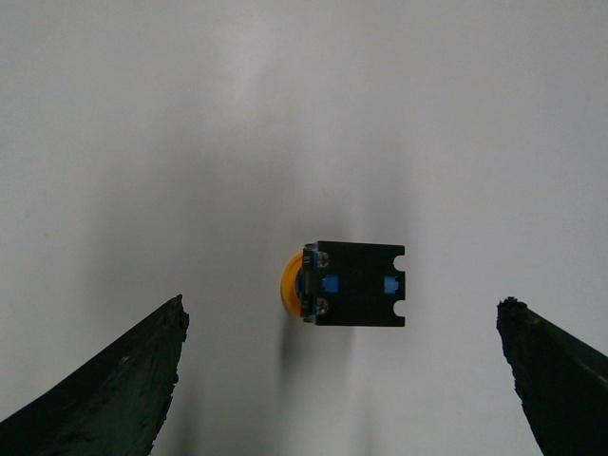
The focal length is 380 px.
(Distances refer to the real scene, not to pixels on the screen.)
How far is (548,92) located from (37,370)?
0.35 metres

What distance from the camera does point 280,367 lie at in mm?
194

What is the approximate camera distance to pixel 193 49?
217 mm

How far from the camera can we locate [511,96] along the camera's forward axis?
26.0 cm

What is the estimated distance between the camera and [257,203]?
0.21 metres

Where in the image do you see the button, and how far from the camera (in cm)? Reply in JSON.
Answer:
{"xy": [356, 283], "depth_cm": 13.3}

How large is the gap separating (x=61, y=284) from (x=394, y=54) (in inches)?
9.23

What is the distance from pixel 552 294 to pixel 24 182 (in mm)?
307

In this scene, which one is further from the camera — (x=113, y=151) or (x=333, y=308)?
(x=113, y=151)

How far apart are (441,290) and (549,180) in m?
0.12

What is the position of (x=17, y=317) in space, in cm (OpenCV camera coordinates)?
(-13.3, 3.9, 17.5)

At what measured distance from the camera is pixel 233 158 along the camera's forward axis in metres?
0.21

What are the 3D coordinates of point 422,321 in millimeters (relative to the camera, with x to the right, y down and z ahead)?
(67, 50, 215)

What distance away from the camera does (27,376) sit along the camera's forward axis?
17.1 cm

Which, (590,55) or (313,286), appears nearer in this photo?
(313,286)

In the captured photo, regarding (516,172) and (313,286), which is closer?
(313,286)

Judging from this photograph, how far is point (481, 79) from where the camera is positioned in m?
0.26

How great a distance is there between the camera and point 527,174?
0.825 feet
